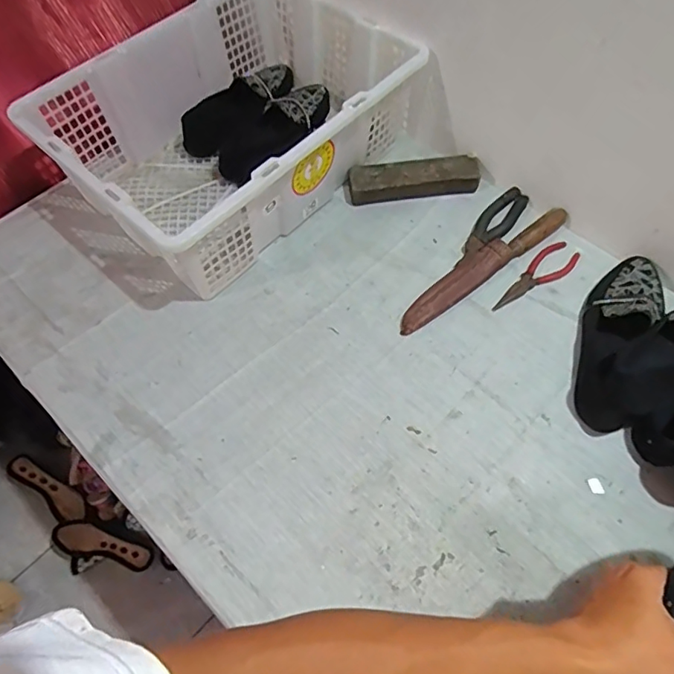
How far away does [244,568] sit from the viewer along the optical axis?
0.558 m

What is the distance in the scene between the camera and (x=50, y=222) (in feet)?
2.727

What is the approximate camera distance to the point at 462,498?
0.589 m

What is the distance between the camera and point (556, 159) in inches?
30.79

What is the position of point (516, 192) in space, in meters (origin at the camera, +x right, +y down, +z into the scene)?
(0.276, -0.222, 0.806)

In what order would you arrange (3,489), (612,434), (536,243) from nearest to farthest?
(612,434) < (536,243) < (3,489)

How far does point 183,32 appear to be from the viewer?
80.2 cm

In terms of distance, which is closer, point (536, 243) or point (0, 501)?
point (536, 243)

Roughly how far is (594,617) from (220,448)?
0.420 meters

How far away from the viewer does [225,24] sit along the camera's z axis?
2.835 ft

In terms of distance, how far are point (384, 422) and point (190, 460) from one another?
0.235 metres

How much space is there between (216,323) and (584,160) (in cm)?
57.9

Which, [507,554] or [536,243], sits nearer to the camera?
[507,554]

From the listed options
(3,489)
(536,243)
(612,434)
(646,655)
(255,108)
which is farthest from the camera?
(3,489)

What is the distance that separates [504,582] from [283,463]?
10.62 inches

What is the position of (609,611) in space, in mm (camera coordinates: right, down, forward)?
(180, 182, 346)

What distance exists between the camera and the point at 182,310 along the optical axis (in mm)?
727

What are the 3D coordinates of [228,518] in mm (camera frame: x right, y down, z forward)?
(-120, 201, 581)

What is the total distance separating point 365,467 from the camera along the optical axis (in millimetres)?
607

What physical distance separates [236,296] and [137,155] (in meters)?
0.329

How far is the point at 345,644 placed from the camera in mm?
304

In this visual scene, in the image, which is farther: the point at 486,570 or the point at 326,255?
the point at 326,255

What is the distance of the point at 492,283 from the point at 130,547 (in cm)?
102.3
